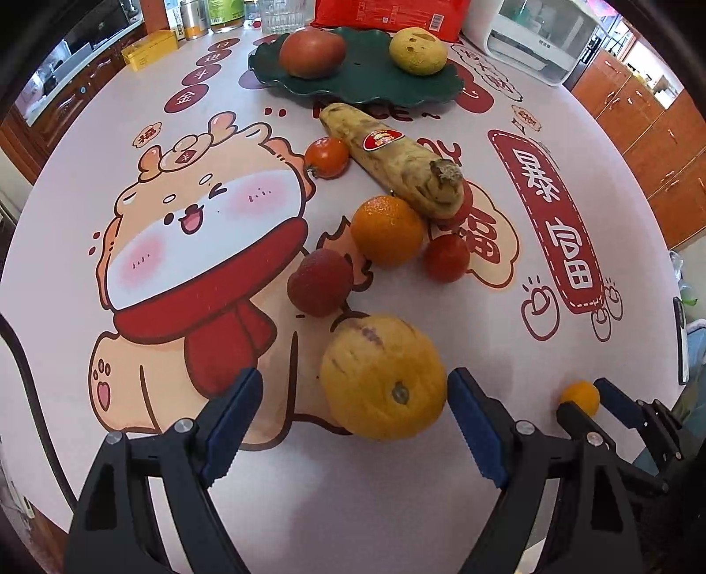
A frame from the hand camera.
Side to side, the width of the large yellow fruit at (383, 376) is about 5.0 cm.
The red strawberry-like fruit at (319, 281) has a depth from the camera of 12.5 cm.
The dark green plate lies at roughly 20.9 cm from the camera.
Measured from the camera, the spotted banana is 12.9 cm away.
